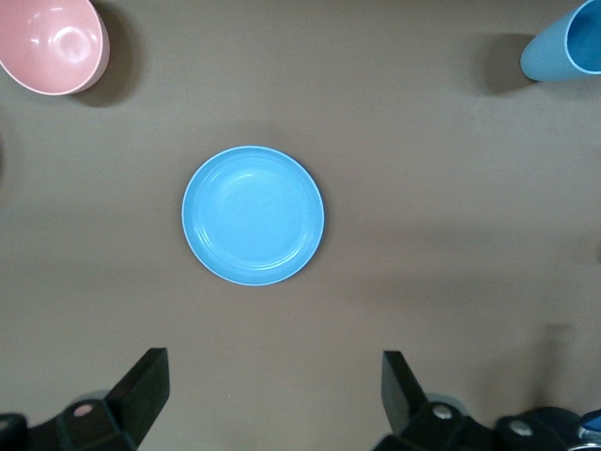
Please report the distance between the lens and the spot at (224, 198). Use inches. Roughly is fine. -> 20 inches
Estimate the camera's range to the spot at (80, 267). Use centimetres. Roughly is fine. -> 55 centimetres
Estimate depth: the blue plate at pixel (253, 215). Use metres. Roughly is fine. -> 0.52 metres
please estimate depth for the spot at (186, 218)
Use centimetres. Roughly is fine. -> 51 centimetres
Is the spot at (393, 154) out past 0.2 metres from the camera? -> yes
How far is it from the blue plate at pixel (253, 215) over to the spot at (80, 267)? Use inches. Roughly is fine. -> 11 inches
